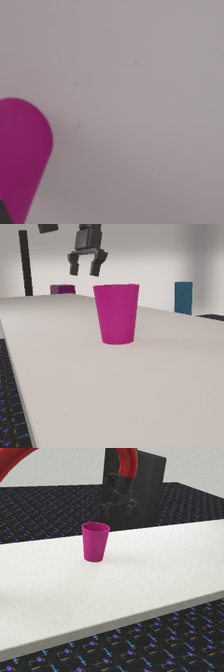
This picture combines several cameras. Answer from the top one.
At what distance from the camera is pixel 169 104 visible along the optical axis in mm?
207

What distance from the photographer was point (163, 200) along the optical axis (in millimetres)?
230

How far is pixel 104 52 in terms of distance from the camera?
0.203 metres

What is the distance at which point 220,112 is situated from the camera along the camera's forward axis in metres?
0.205

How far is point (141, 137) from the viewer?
0.217m

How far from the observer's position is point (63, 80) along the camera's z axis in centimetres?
21.2

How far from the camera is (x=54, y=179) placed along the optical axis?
236 millimetres
